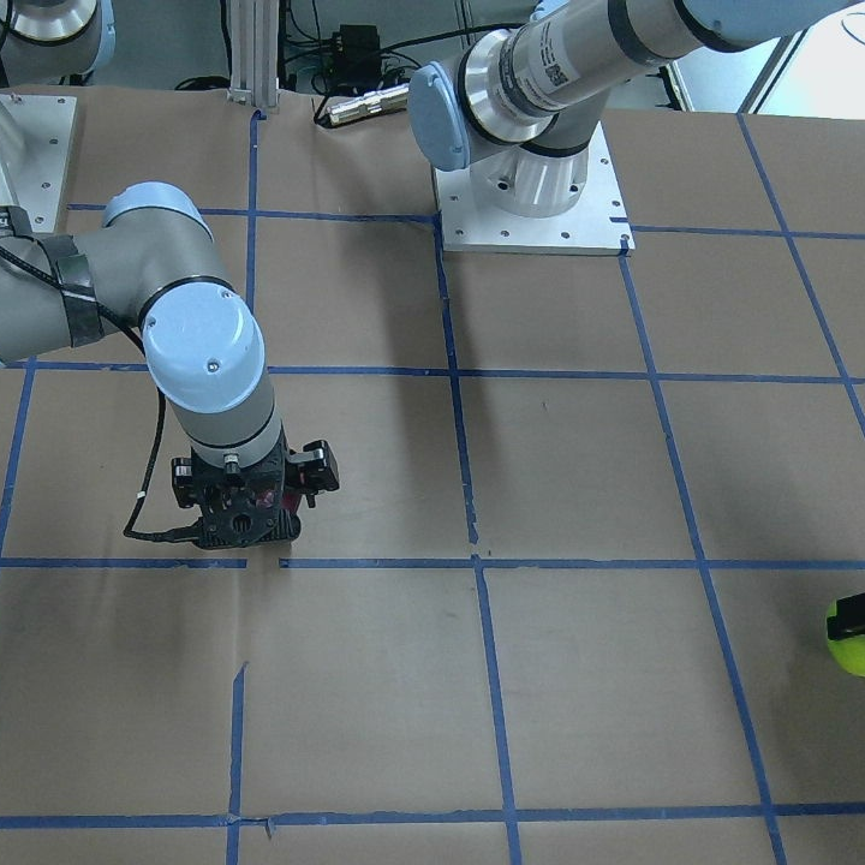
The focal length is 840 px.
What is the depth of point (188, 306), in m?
0.549
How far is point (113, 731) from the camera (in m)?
0.765
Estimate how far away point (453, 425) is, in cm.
94.5
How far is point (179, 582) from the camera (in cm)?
84.0
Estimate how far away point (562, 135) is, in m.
1.000
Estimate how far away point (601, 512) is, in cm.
90.2
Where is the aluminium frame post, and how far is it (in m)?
(252, 24), 1.089 m
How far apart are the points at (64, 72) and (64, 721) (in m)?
0.734
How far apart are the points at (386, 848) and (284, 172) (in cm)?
83.2
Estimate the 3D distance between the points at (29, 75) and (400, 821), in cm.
89.3
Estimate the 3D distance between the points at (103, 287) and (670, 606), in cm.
64.1
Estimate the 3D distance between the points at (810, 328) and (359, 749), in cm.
76.3
